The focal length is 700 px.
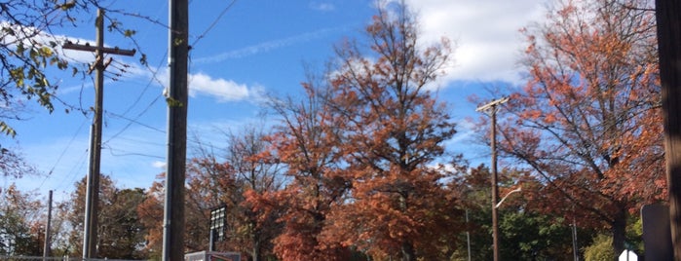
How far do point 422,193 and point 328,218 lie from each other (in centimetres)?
548

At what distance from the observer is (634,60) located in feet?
58.2

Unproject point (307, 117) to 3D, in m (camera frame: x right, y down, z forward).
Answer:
(-1.88, -0.75, 39.88)

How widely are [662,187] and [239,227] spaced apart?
29.4 m

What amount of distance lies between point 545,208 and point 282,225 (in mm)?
16497

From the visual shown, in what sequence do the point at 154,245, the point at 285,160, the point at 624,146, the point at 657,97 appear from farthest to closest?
the point at 154,245 > the point at 285,160 > the point at 624,146 > the point at 657,97

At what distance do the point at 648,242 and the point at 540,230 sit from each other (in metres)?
59.4

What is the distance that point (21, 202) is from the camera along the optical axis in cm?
4500

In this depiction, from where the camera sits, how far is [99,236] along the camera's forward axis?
52.7 m

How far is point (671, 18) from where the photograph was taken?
6.05 m

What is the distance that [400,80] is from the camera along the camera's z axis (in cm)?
3422

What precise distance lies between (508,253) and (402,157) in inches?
1444

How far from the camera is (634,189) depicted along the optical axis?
70.7 feet

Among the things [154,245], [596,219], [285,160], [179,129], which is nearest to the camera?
[179,129]

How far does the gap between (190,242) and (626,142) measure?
1289 inches

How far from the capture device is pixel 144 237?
49188 millimetres

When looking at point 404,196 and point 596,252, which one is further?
point 596,252

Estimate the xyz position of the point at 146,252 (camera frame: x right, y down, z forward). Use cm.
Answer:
(-1464, 923, 5294)

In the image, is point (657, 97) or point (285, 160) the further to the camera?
point (285, 160)

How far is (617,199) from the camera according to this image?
89.8ft

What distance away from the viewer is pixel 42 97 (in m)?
7.00

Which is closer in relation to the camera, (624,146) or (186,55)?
(186,55)

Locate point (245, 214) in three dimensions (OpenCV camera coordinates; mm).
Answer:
(-5887, 5250, 43688)
